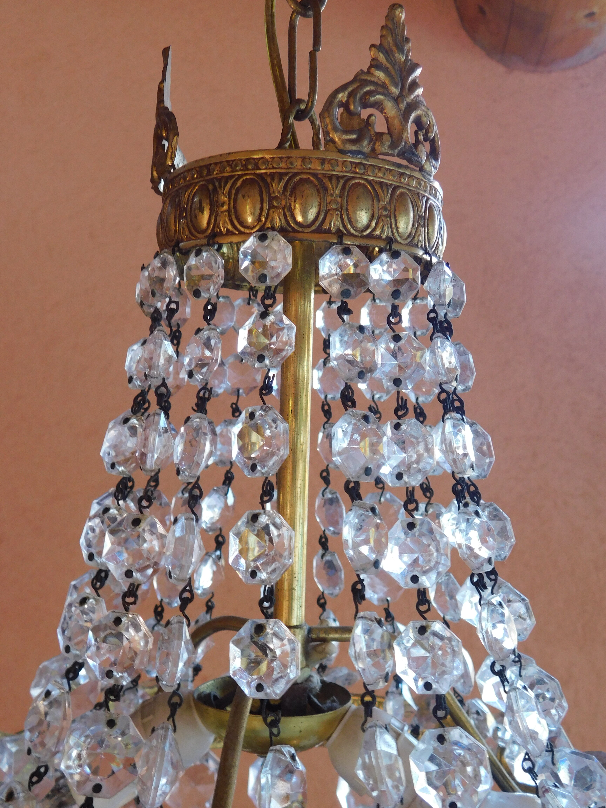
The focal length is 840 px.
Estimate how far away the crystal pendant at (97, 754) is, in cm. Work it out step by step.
Opposite edges: (101, 710), (101, 797)
Actual size ≈ 2.2 cm
Size in pixels = 797 − 710 = 87 px
Distance = focal length × actual size / size in pixels = 840 × 2.2 / 87 = 21.2 cm
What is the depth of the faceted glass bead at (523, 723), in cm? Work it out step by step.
Opposite edges: (507, 692), (544, 749)
Actual size ≈ 1.9 cm
Size in pixels = √((544 − 507)² + (749 − 692)²) = 68 px
Distance = focal length × actual size / size in pixels = 840 × 1.9 / 68 = 23.5 cm
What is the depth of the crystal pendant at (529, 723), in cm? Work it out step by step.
Opposite edges: (509, 689), (541, 753)
Actual size ≈ 2.0 cm
Size in pixels = √((541 − 509)² + (753 − 689)²) = 72 px
Distance = focal length × actual size / size in pixels = 840 × 2.0 / 72 = 23.3 cm
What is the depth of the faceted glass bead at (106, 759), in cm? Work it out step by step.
Opposite edges: (101, 710), (101, 797)
Actual size ≈ 2.2 cm
Size in pixels = 797 − 710 = 87 px
Distance = focal length × actual size / size in pixels = 840 × 2.2 / 87 = 21.2 cm
